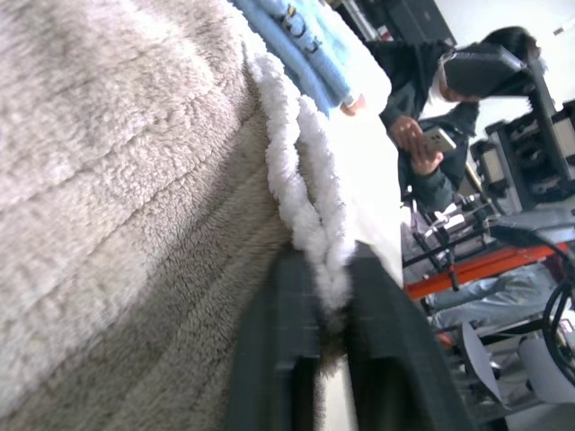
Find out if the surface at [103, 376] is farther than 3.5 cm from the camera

Yes.

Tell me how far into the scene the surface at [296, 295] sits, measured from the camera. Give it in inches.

About 2.6 in.

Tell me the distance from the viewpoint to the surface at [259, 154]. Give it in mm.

About 103 mm.

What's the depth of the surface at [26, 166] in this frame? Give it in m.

About 0.058 m.

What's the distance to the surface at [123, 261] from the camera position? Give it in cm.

About 6.7 cm.

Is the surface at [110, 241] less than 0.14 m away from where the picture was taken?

Yes.

